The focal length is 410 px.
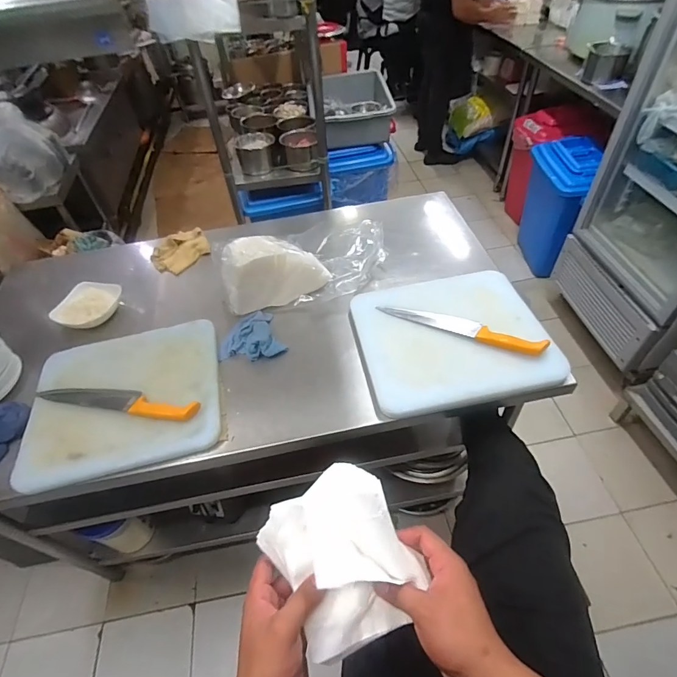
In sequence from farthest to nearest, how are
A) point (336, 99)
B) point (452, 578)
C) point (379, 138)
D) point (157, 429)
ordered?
1. point (336, 99)
2. point (379, 138)
3. point (157, 429)
4. point (452, 578)

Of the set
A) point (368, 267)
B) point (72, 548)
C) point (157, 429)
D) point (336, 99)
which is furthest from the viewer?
point (336, 99)

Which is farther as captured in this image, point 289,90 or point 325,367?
point 289,90

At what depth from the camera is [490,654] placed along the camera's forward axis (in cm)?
35.2

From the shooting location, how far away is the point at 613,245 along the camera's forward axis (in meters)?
1.65

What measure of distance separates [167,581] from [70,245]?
1410mm

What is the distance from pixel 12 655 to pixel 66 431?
1063mm

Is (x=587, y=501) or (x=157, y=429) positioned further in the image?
(x=587, y=501)

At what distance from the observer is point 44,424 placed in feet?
2.72

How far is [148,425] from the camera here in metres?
0.80

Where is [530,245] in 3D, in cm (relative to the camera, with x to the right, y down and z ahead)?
(103.3, -49.9, 219.1)

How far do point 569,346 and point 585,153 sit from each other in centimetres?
89.2

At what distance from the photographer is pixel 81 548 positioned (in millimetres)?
1226

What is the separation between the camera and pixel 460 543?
1.995 ft

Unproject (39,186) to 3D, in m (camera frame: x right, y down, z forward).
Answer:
(-1.301, -0.664, 1.784)

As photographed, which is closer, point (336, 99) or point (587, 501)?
point (587, 501)

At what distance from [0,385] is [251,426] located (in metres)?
0.59

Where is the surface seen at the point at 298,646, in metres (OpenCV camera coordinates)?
(-0.037, 0.286, 0.380)

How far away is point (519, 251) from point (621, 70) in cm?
88.8

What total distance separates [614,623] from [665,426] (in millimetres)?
659

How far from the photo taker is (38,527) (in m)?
1.06

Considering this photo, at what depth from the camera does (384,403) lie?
2.617 feet

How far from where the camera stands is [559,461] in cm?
160.4
